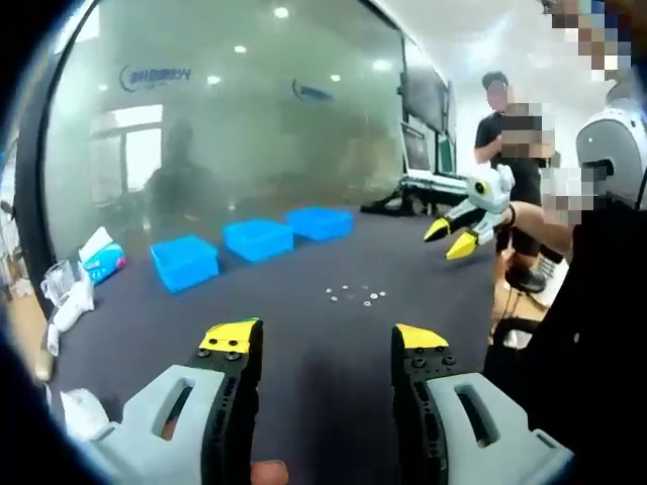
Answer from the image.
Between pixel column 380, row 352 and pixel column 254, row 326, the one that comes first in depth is pixel column 254, row 326.
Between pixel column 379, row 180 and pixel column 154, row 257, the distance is 47 inches.
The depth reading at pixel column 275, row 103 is 26 inches.
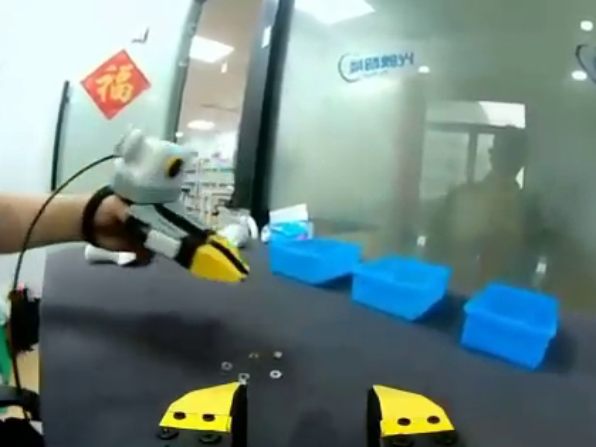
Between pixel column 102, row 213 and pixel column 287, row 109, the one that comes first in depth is pixel column 102, row 213.
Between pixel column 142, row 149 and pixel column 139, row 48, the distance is 70 inches.
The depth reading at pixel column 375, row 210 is 29 inches.
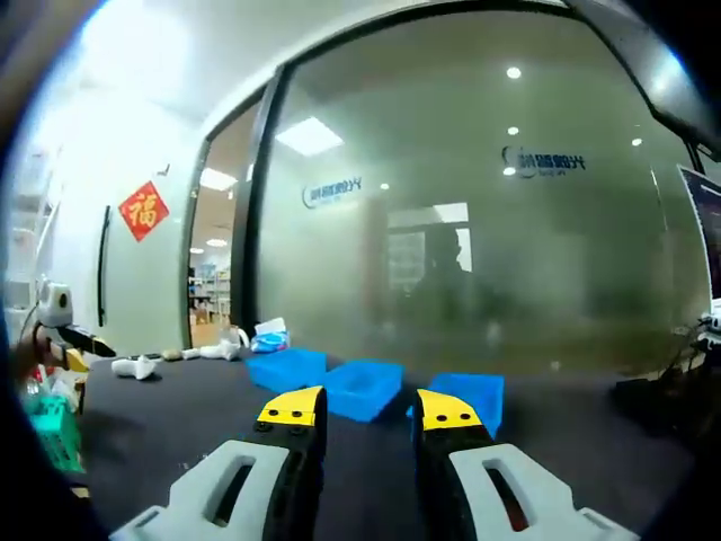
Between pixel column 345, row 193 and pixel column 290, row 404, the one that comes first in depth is pixel column 290, row 404.
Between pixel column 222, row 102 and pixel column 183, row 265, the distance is 56 inches.
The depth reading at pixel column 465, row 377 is 15 inches.
